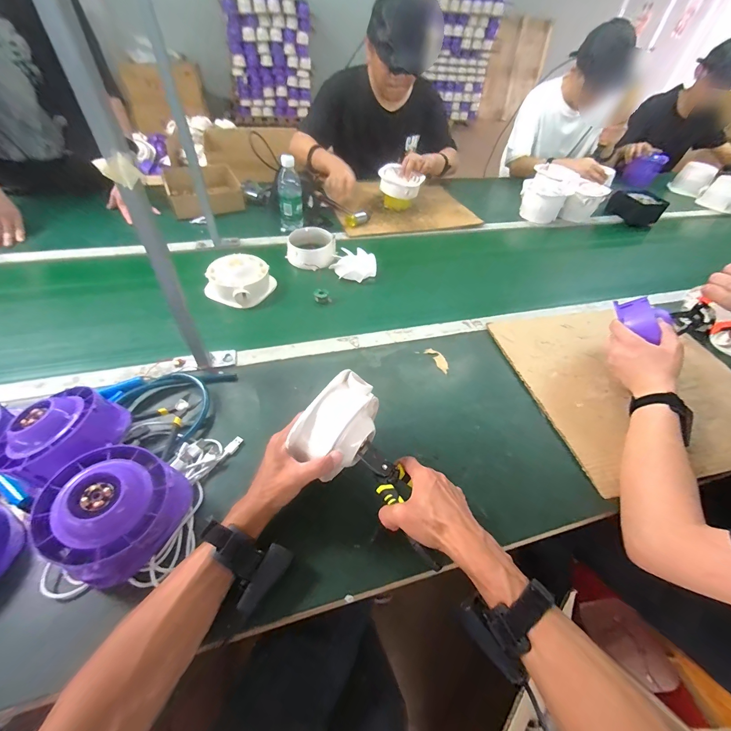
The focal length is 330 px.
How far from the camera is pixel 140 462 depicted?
1.356 feet

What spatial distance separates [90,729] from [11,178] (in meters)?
1.45

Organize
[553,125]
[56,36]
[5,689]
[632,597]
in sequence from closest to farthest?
[56,36] < [5,689] < [632,597] < [553,125]

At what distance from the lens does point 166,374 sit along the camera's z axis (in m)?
0.58

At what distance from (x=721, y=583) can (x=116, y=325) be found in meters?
1.01

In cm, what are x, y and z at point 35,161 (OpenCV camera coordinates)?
(-101.5, -62.8, 103.5)

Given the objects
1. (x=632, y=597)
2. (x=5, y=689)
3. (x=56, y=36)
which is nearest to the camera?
(x=56, y=36)

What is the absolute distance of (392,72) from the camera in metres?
1.07

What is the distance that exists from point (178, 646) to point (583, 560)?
949 millimetres

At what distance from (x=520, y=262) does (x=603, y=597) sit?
2.953 feet

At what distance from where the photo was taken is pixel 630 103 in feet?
3.77

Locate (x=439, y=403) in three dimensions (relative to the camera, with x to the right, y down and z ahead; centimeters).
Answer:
(12.9, 6.7, 57.9)

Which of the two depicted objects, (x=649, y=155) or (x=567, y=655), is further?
(x=649, y=155)

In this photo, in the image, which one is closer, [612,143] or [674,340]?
[674,340]

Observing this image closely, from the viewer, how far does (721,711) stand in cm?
58.1

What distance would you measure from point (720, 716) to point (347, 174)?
1.46 m

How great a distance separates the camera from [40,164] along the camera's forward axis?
105.2cm

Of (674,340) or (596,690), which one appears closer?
(596,690)

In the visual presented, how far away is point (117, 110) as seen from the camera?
89.1cm

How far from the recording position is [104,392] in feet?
1.79

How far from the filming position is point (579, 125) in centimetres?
137.7

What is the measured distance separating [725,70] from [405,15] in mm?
1362

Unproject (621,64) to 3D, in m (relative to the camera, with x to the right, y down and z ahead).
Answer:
(0.883, -1.038, 1.151)
